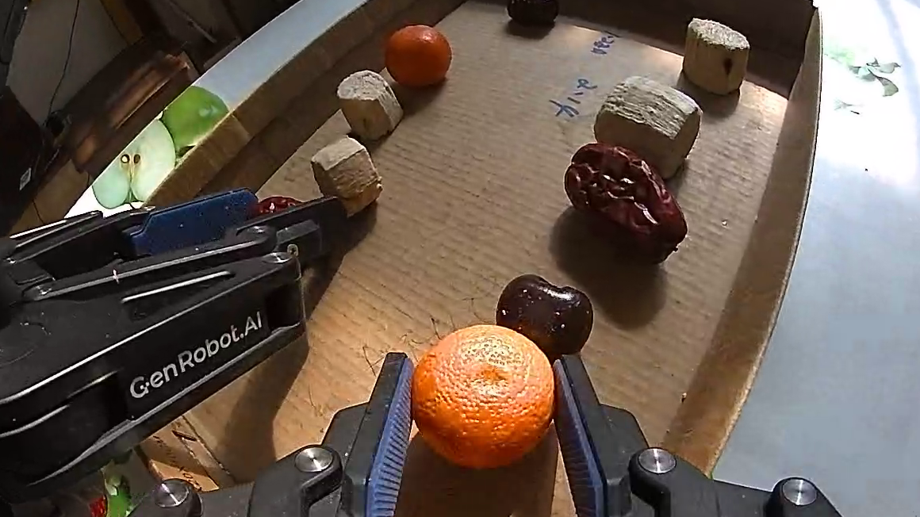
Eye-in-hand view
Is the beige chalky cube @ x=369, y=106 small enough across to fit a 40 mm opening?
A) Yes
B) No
A

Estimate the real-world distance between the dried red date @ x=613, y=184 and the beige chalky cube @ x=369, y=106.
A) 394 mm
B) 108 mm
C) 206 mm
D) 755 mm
B

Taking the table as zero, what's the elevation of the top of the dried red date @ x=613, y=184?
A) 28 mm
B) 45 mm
A

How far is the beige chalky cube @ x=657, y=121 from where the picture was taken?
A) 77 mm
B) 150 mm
B

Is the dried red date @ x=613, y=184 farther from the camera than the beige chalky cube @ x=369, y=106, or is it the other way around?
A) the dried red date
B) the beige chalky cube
B

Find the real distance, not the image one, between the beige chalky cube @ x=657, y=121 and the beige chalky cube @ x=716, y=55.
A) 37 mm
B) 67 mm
B

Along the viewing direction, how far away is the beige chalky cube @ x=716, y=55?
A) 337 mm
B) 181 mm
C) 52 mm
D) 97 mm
B

